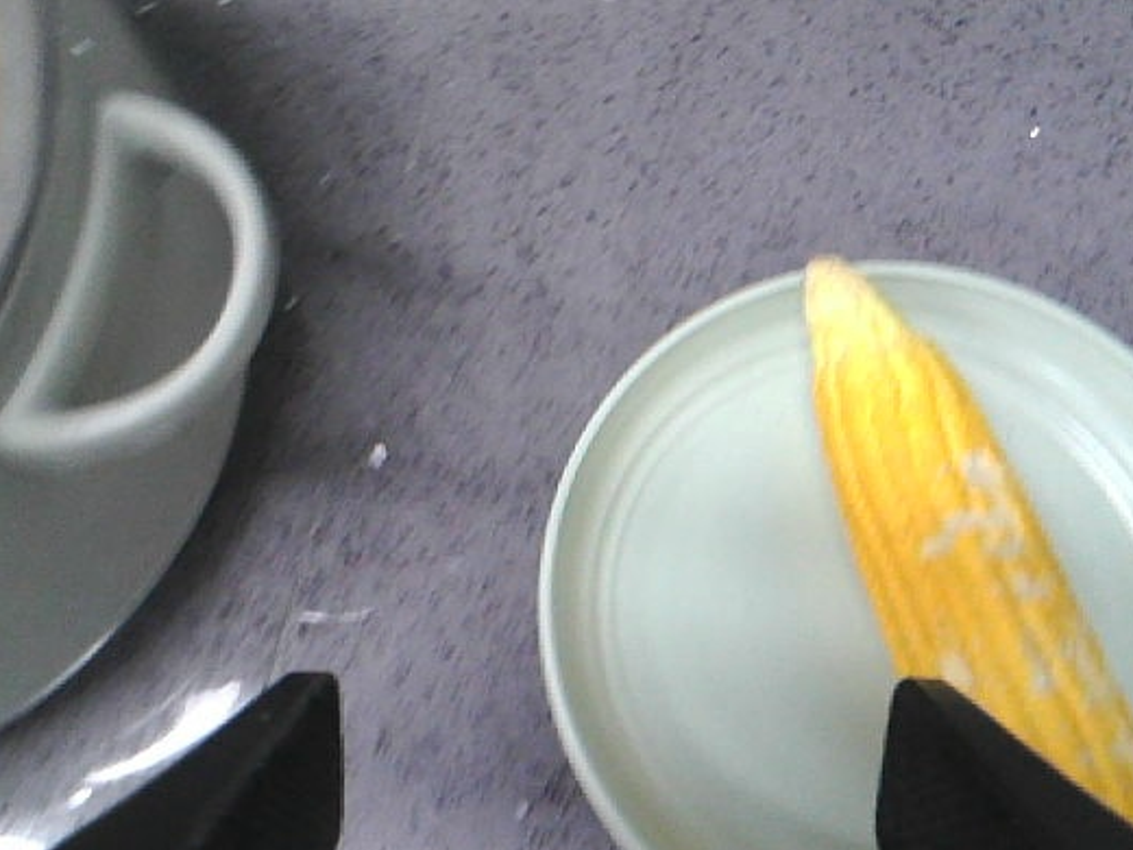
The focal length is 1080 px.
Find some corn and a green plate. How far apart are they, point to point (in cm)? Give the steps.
Corn: at (979, 611), depth ~ 25.9 cm
Green plate: at (713, 650), depth ~ 29.8 cm
Offset in the image plane ~ 6.2 cm
Depth offset = 29.8 - 25.9 = 3.9 cm
Distance = sqrt(offset in the image plane**2 + depth offset**2) = sqrt(6.2**2 + 3.9**2) = 7.3 cm
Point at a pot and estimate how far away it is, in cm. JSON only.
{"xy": [96, 317], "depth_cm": 19.9}
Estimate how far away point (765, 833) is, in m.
0.285
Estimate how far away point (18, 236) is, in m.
0.185
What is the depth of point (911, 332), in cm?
28.4
